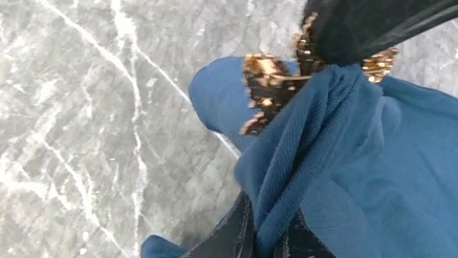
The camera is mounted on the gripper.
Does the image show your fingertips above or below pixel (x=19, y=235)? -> above
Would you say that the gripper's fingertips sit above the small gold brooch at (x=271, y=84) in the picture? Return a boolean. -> false
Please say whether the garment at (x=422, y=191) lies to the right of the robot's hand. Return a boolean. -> true
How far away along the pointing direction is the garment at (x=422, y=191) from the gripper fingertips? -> 4.1 in
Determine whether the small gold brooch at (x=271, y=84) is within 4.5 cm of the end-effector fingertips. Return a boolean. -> false
